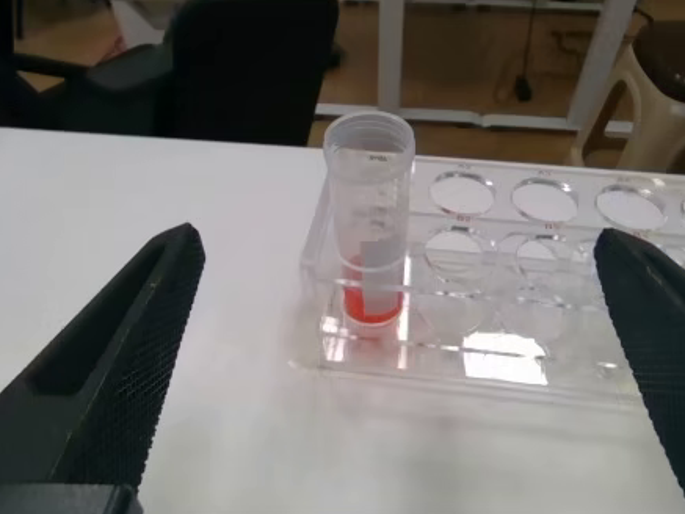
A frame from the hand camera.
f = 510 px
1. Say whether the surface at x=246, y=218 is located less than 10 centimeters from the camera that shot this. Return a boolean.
false
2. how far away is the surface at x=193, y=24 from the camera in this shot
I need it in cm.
54.6 centimeters
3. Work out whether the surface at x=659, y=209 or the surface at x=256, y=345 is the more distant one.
the surface at x=256, y=345
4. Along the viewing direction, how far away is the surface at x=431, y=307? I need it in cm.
26.1 centimeters
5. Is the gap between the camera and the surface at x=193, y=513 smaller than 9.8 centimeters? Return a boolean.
false
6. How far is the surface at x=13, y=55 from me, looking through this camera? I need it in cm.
94.2 centimeters
